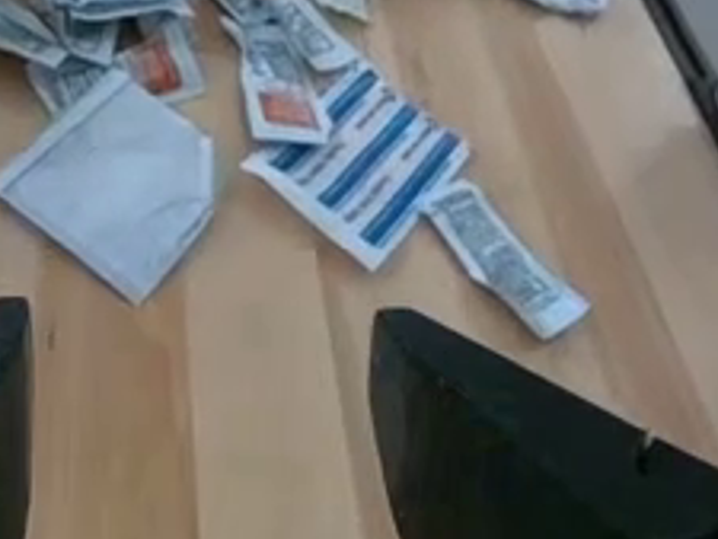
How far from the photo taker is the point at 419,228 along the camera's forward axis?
1.144ft

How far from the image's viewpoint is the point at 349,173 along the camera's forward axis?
0.344 meters

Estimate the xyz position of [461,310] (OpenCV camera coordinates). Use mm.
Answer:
(29, 12, 335)

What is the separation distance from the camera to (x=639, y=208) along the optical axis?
16.29 inches

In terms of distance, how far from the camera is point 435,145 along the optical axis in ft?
1.228

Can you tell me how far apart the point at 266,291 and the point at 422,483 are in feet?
0.677

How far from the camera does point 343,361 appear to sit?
300mm

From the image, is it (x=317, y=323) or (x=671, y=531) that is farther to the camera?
(x=317, y=323)

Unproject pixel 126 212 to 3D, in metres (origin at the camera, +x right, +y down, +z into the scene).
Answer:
(-0.066, -0.016, 0.288)

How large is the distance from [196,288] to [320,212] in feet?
0.176

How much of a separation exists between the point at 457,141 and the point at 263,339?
127 mm

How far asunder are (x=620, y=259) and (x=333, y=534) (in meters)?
0.170

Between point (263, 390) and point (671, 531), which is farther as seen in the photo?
point (263, 390)

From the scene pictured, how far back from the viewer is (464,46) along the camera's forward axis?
428 millimetres

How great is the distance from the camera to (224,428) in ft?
0.878

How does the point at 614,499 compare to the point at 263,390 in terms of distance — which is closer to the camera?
the point at 614,499

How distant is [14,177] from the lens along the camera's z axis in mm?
277

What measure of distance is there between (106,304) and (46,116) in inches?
2.65

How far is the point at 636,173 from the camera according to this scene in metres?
0.428

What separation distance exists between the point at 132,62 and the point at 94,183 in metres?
0.056

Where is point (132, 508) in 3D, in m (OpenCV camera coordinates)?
(-0.053, 0.056, 0.242)
